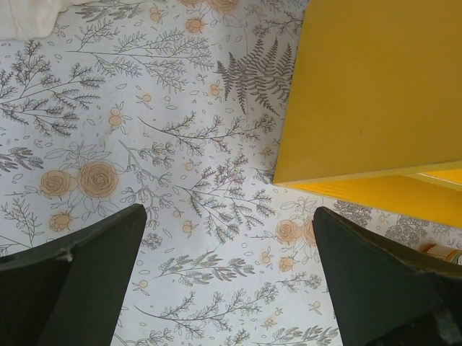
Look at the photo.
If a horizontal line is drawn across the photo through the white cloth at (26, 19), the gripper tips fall below it.
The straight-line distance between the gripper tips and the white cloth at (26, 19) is 11.2 inches.
